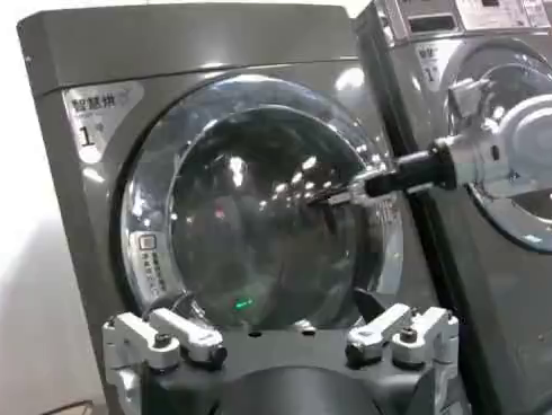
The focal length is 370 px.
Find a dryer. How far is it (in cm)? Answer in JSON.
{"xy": [207, 109], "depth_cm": 63.4}
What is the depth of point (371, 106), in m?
0.83
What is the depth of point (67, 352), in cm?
122.5
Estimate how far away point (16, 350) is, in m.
1.17
